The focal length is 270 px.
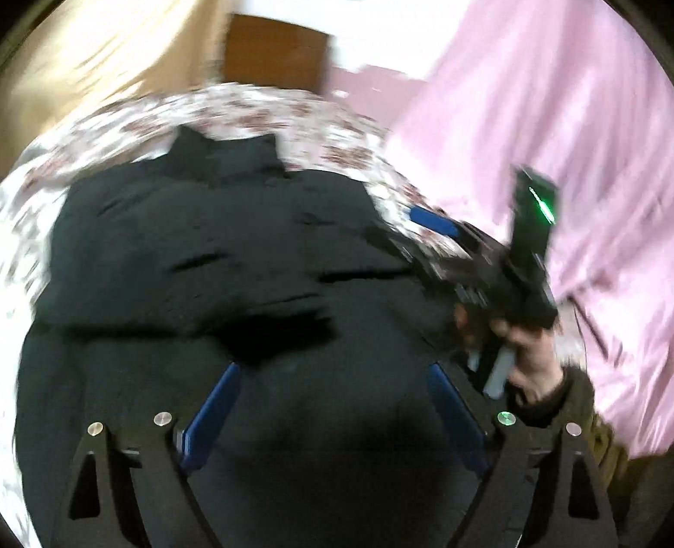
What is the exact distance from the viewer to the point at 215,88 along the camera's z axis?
39.94 inches

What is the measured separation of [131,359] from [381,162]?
0.78 metres

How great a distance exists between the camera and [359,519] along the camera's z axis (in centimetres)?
13.1

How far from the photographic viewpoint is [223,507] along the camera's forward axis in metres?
0.12

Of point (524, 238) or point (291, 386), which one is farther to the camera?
point (291, 386)

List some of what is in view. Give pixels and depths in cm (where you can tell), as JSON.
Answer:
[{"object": "pink curtain", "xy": [555, 120]}, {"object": "floral bedspread", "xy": [295, 116], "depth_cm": 87.3}, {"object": "large black padded jacket", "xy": [217, 250]}]

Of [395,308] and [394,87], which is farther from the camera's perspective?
[394,87]

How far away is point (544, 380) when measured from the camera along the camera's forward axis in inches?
8.19

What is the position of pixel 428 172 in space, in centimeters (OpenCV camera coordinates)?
(29.8, -33.5, 79.9)

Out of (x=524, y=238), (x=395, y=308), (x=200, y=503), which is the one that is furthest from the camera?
(x=395, y=308)

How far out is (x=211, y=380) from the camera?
0.09m

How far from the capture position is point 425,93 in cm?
77.6

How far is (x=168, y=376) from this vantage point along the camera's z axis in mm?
174

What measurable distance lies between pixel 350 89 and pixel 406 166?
95.4 cm

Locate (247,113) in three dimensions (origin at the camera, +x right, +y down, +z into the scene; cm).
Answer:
(-28.8, -52.7, 72.1)

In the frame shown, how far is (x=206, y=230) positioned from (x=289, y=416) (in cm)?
24.4

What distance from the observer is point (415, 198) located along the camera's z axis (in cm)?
67.0

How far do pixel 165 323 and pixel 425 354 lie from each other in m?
0.27
